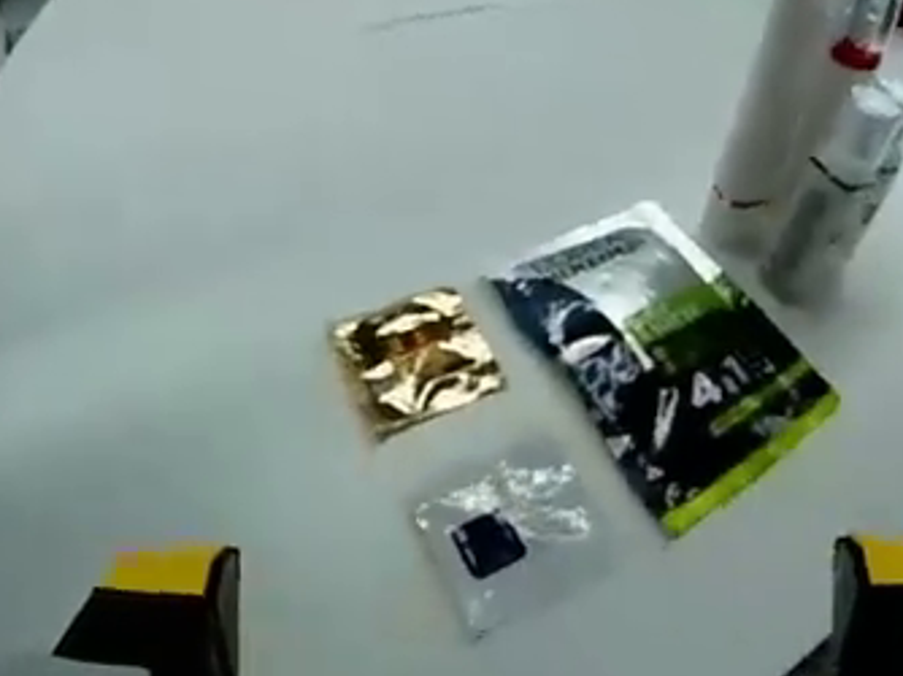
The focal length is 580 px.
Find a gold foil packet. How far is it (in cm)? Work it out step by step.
Location: (417, 360)
Edge pixels: (356, 383), (479, 334)
Size in pixels = √((479 - 356)² + (383 - 334)²) = 132 px
True size ≈ 6.1 cm
Distance = focal length × true size / size in pixels = 580 × 6.1 / 132 = 26.8 cm
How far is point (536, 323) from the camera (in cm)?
27.0
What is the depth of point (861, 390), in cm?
26.1
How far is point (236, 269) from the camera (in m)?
0.282
